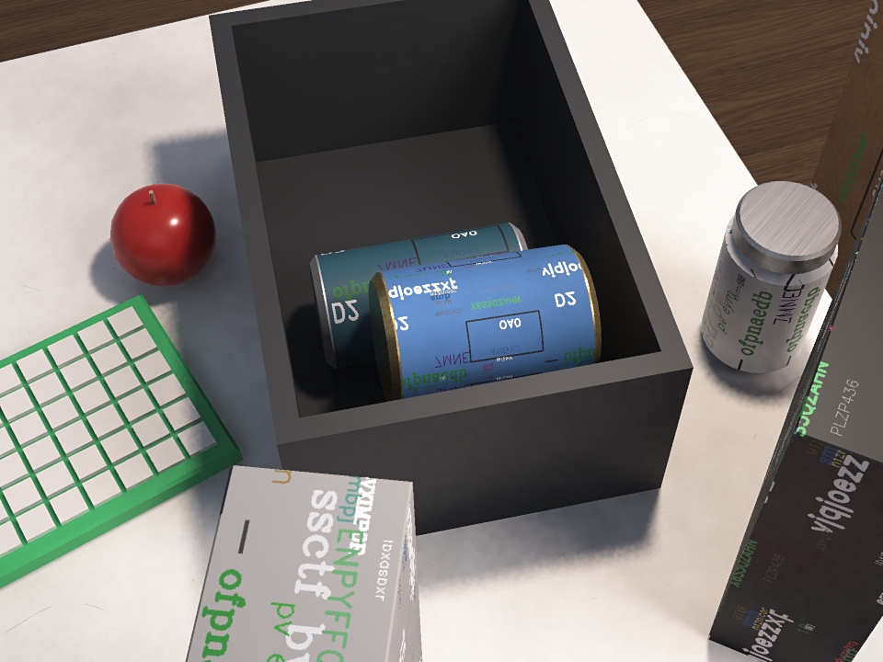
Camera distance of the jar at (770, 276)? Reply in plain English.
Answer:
It's roughly 67.9 centimeters from the lens.
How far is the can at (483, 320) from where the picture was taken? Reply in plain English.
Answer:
Around 64.2 centimeters.
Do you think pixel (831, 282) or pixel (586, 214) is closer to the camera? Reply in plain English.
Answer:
The nearer one is pixel (586, 214).
